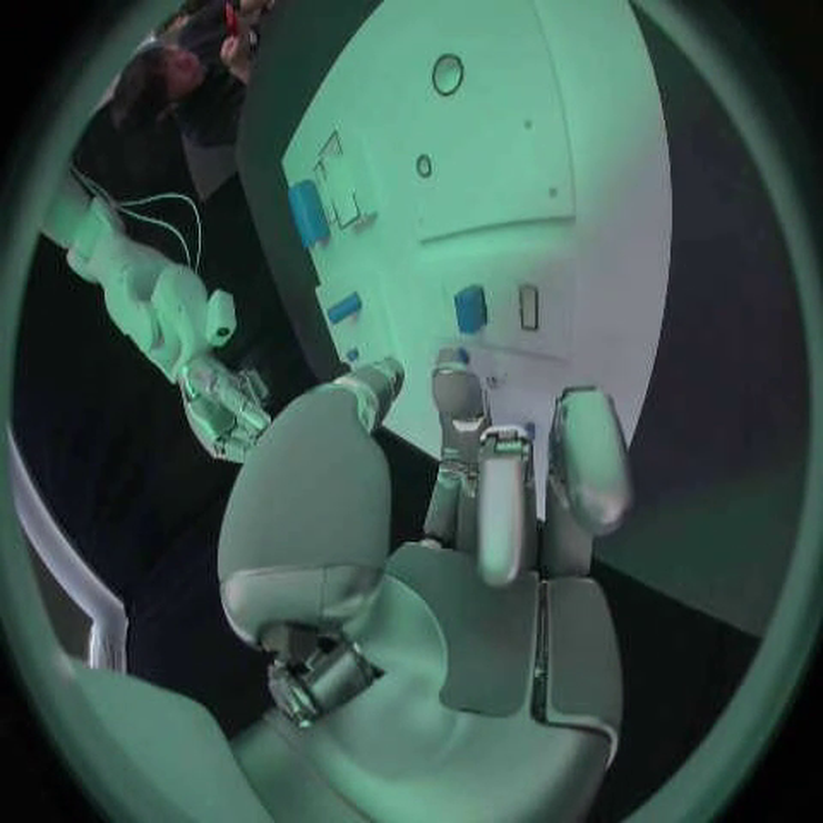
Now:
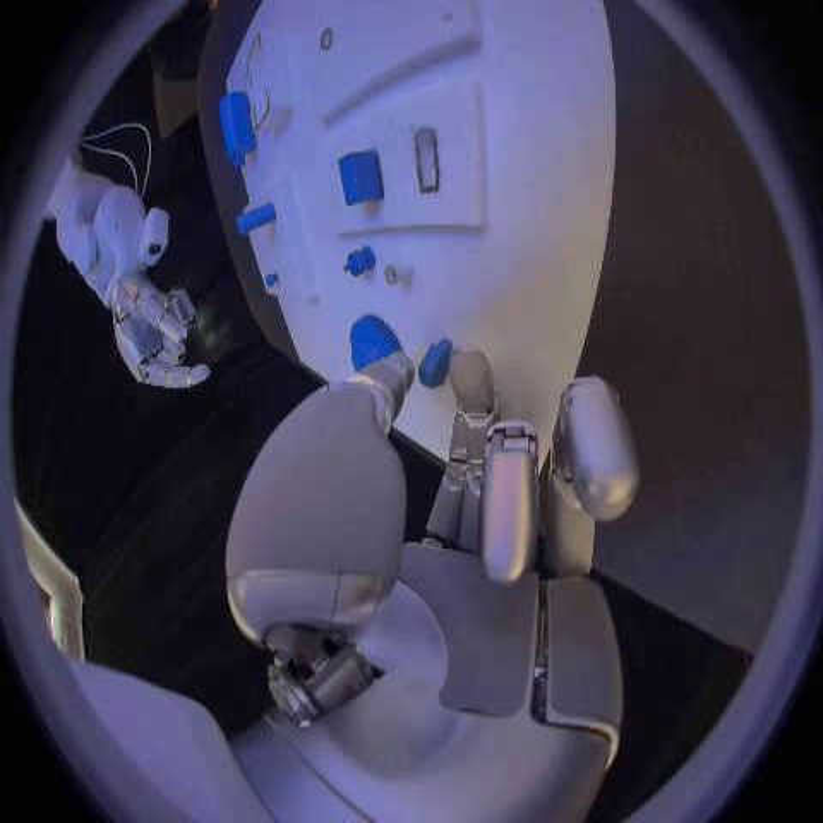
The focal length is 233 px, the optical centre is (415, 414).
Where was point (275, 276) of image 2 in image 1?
[355, 353]
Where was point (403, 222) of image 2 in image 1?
[504, 345]
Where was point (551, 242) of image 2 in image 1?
[617, 373]
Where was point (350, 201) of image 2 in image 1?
[463, 329]
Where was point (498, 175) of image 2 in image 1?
[583, 325]
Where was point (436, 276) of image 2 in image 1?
[527, 385]
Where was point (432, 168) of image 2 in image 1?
[533, 314]
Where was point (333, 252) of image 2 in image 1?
[426, 348]
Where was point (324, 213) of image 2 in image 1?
[419, 316]
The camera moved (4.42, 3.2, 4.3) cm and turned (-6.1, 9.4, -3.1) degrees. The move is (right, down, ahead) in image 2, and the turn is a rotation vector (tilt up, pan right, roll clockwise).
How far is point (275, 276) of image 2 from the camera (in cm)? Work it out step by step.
Match in image 1: (355, 353)
Lens distortion: too large to triangulate
Depth: about 22.8 cm
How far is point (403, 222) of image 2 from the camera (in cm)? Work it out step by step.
Match in image 1: (504, 345)
Lens distortion: too large to triangulate
Depth: about 10.9 cm
